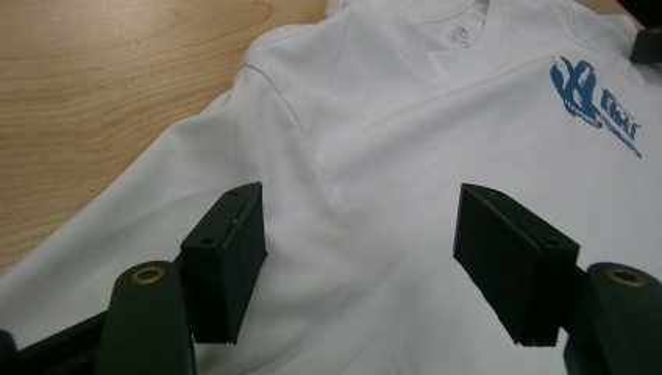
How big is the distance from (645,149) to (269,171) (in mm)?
248

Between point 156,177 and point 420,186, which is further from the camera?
point 420,186

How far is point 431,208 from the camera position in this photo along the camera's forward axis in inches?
5.44

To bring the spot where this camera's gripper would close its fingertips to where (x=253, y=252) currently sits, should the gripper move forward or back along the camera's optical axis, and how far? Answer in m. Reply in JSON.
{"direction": "back", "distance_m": 0.030}

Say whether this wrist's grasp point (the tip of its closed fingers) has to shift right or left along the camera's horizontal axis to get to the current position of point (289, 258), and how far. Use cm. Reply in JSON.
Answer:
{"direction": "left", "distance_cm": 2.3}

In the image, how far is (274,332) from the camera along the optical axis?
9.9cm

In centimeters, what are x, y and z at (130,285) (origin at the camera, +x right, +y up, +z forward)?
(-3.5, -1.7, 5.9)

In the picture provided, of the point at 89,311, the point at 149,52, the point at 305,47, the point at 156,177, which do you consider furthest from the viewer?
the point at 305,47

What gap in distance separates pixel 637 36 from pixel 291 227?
328 mm

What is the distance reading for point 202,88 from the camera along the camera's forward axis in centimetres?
12.9

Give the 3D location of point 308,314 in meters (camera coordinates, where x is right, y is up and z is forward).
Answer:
(-0.007, -0.039, 0.104)

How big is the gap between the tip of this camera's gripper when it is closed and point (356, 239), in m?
0.013

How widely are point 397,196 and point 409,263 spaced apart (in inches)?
1.07

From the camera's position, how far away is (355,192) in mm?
128

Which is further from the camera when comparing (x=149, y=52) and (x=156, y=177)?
(x=149, y=52)

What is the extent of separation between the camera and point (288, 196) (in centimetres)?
12.0

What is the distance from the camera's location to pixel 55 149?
0.102 meters

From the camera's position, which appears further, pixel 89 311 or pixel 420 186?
pixel 420 186

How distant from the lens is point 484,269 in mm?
82

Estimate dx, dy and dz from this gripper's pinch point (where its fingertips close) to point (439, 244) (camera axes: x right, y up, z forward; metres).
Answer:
(0.032, -0.015, 0.018)

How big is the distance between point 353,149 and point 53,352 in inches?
4.25

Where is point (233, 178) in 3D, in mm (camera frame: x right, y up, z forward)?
(-30, 3, 103)

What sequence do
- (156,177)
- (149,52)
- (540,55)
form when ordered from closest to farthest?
1. (156,177)
2. (149,52)
3. (540,55)

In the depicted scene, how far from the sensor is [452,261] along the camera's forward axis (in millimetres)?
128

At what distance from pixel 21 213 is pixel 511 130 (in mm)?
205

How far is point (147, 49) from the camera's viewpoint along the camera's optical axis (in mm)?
129

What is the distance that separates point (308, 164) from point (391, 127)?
0.047 m
